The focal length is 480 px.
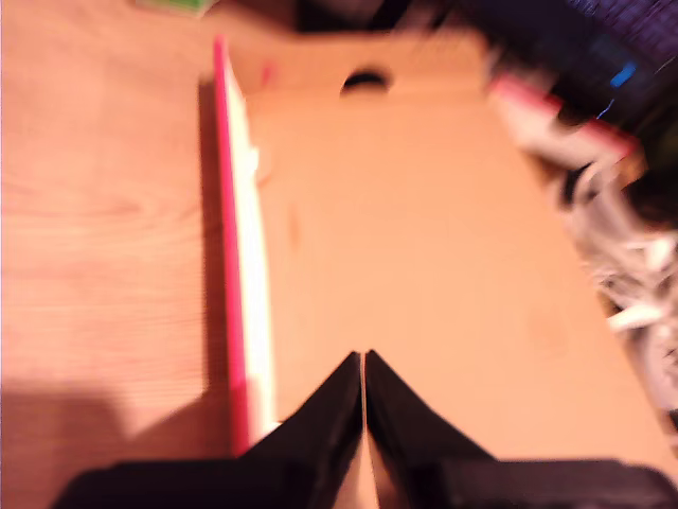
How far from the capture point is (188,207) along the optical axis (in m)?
0.301

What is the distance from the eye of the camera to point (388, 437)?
9.0 cm

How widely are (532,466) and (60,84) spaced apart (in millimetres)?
343

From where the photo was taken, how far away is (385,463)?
0.097 meters

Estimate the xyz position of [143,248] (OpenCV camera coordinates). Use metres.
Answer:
(-0.117, -0.009, 0.272)

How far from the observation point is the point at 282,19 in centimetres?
45.7

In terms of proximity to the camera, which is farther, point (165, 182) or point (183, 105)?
point (183, 105)

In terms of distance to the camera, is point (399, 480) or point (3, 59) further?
point (3, 59)

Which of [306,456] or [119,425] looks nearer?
[306,456]

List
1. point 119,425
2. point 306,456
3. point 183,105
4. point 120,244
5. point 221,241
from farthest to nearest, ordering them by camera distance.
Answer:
point 183,105 → point 221,241 → point 120,244 → point 119,425 → point 306,456

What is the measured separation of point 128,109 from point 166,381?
18.3 cm

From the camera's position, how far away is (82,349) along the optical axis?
23.1cm

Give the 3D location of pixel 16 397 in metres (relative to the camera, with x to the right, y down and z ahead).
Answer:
(-0.145, 0.058, 0.209)

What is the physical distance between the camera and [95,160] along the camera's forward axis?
0.934ft

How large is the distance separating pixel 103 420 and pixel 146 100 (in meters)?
0.213

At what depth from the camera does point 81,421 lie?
0.217 meters

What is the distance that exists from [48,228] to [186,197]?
0.259 ft

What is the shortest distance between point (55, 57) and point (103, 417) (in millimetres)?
232

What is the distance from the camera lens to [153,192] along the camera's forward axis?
293 millimetres

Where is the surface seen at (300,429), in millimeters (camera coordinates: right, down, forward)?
(-9, 31, 90)

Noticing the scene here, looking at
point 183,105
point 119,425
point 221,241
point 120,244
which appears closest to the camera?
point 119,425

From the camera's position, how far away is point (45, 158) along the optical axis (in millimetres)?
269

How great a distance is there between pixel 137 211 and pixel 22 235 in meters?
0.059
